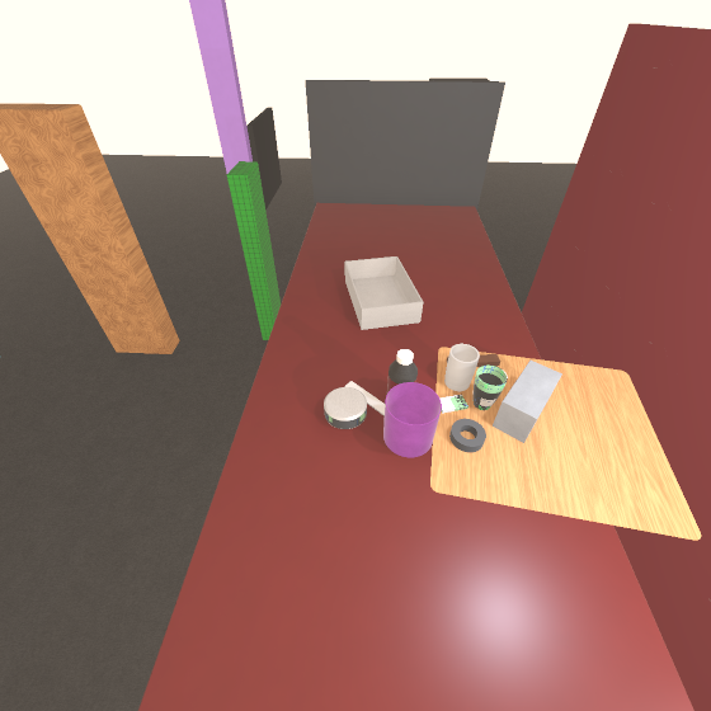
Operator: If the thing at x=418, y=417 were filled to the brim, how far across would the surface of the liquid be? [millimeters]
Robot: 93
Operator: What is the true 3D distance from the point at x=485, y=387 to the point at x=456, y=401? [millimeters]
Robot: 79
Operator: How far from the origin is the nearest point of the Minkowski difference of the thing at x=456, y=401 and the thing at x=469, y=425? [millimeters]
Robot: 34
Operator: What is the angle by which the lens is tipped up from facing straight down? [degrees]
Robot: 47
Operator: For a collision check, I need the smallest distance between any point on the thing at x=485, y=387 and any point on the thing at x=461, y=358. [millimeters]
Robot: 14
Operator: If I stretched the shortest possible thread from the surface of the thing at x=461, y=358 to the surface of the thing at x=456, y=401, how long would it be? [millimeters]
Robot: 15
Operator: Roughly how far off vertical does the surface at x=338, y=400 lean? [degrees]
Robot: 90
